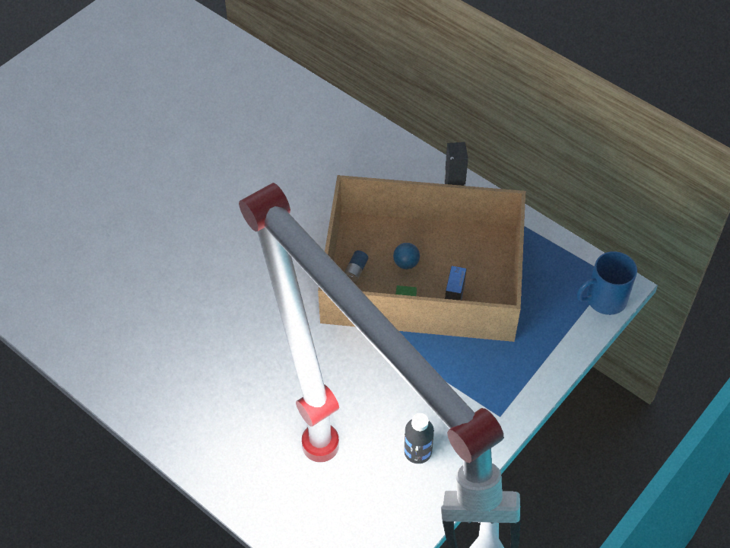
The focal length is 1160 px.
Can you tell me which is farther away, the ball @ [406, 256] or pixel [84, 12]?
Pixel [84, 12].
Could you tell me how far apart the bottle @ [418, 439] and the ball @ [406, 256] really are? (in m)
0.45 m.
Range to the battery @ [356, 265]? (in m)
2.44 m.
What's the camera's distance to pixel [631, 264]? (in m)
2.36 m.
